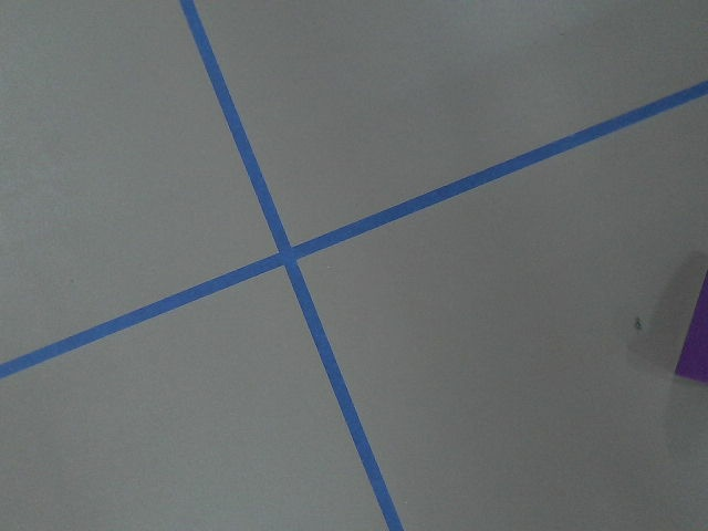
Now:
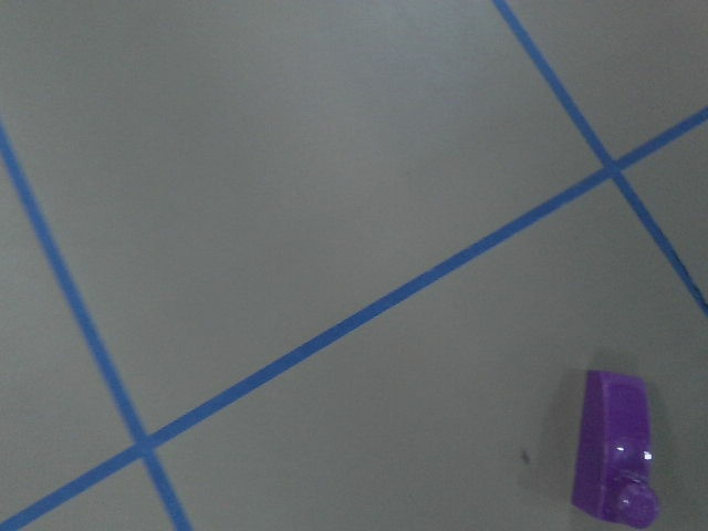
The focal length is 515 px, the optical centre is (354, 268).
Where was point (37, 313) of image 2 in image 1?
[200, 121]
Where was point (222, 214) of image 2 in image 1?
[382, 50]
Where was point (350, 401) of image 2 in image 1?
[480, 245]
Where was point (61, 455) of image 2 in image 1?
[212, 251]
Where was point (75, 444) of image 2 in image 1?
[226, 244]
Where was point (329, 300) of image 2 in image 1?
[473, 148]
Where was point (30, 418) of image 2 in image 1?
[187, 215]
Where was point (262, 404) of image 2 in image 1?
[398, 235]
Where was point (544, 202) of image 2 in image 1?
[704, 83]
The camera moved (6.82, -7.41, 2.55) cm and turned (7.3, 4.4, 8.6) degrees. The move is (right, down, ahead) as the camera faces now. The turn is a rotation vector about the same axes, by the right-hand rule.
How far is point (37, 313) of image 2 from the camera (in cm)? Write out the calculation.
Same point in image 1: (200, 121)
Lens distortion: small
Without the rotation = (200, 121) rotated by (-7.3, -4.4, -8.6) degrees = (145, 214)
Parallax in x = 145 - 37 = 108 px
Pixels from centre = 145 - 354 = -209 px
Depth = (focal length * move right - pixels from centre * move ahead) / parallax = (515 * 6.82 - (-209) * 2.55) / 108 = (3512.3 - (-532.95)) / 108 = 4045.25 / 108 = 37.5 cm
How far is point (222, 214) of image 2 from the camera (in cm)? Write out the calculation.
Same point in image 1: (382, 50)
Lens distortion: small
Without the rotation = (382, 50) rotated by (-7.3, -4.4, -8.6) degrees = (315, 125)
Parallax in x = 315 - 222 = 93 px
Pixels from centre = 315 - 354 = -39 px
Depth = (focal length * move right - pixels from centre * move ahead) / parallax = (515 * 6.82 - (-39) * 2.55) / 93 = (3512.3 - (-99.45)) / 93 = 3611.75 / 93 = 38.8 cm
